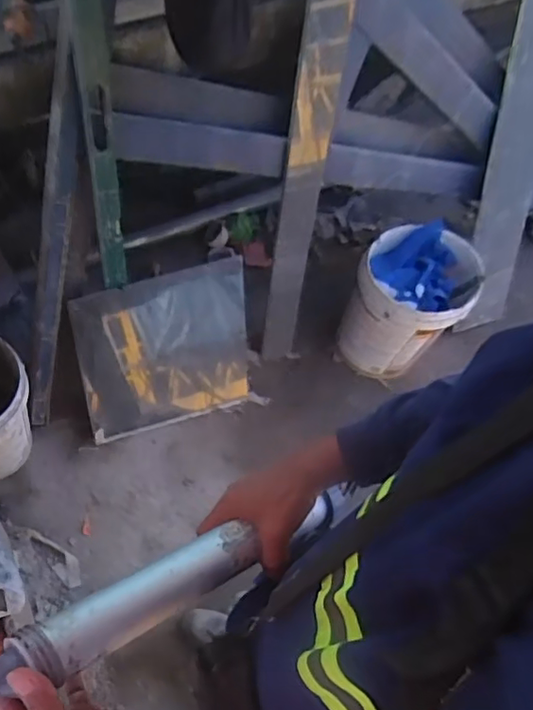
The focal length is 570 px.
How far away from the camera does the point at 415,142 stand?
177.4 cm

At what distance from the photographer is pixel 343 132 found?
5.381 feet

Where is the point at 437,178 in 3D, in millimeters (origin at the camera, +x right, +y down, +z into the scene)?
(404, -410, 1854)

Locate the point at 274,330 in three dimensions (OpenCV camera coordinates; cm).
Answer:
(-0.4, -3.6, 188.4)

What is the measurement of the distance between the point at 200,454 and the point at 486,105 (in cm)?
111.1

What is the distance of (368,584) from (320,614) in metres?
0.06

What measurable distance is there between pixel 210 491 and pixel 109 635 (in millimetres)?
1150

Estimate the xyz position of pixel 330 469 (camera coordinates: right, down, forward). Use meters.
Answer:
(0.055, 0.119, 0.563)

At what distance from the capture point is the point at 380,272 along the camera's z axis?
1.74 meters

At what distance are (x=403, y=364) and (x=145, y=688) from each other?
1.20m

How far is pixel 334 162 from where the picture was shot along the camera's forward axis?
1.65 meters

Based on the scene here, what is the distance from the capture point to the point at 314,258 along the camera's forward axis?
6.825 ft

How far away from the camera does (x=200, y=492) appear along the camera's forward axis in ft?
5.06

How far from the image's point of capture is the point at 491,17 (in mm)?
2240

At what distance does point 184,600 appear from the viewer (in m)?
0.48

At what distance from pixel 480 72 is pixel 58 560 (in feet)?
5.22

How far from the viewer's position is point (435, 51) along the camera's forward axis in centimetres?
167.7
